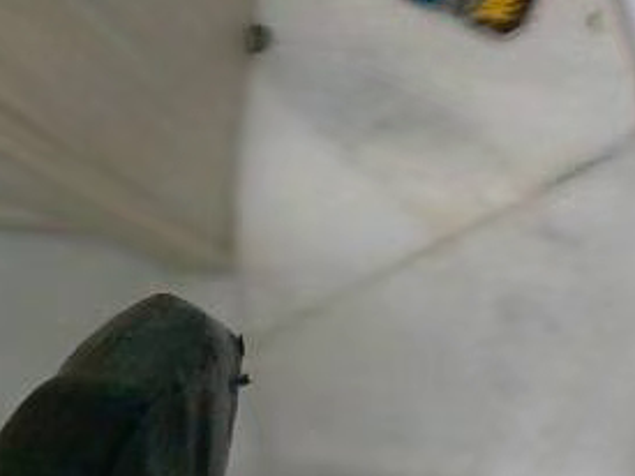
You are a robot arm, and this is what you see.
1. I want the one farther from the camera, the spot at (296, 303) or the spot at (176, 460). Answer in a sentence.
The spot at (296, 303) lies farther out.
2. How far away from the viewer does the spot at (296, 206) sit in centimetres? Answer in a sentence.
The depth is 70.3 cm.
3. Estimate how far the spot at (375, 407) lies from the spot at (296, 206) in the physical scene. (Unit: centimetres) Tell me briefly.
15.9 cm
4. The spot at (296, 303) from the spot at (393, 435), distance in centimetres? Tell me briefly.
Roughly 12.0 cm in a straight line.
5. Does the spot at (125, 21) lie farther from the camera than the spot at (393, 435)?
no
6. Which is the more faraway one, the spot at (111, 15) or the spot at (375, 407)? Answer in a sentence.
The spot at (375, 407) is deeper.
